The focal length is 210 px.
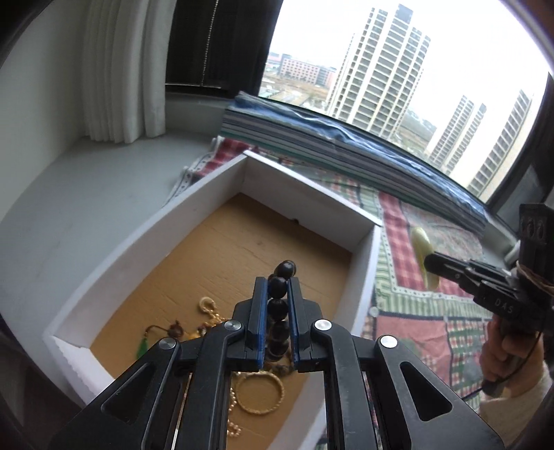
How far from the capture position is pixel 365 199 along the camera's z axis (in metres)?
0.587

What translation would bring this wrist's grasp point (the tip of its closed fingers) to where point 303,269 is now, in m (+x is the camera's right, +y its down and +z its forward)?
(0.053, 0.040, 0.255)

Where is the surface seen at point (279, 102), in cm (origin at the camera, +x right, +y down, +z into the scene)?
(1.6, -43.7, 64.9)

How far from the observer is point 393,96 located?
1.860ft

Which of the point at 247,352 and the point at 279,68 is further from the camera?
the point at 279,68

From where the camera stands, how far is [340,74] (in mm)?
564

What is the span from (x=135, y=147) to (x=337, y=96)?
2.281ft

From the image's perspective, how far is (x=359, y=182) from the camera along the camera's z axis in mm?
628

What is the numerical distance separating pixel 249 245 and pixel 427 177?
663 millimetres

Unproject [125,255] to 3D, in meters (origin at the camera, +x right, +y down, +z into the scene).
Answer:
(-0.191, 0.034, 0.224)

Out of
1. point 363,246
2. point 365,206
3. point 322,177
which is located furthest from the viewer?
point 322,177

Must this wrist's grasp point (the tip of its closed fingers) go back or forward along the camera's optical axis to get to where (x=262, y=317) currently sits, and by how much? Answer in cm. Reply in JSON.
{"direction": "back", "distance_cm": 4.6}

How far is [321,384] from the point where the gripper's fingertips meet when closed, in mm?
184

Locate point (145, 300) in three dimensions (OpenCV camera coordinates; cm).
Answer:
(-19.8, 11.0, 27.2)

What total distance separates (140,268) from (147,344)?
0.114m

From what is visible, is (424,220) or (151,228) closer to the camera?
(151,228)

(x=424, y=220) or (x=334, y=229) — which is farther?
(x=424, y=220)

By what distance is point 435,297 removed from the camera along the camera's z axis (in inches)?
16.05

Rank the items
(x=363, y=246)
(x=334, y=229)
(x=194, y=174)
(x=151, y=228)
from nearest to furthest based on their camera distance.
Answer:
(x=151, y=228)
(x=363, y=246)
(x=334, y=229)
(x=194, y=174)

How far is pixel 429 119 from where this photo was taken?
1.898 ft

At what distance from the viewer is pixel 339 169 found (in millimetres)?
627

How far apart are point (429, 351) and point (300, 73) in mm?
877

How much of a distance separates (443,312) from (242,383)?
48.7cm

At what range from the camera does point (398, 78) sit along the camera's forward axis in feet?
1.698

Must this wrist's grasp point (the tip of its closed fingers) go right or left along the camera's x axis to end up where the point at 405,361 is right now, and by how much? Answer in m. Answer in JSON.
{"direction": "right", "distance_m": 0.044}

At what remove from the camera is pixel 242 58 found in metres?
0.534

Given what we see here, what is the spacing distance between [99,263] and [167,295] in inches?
6.36
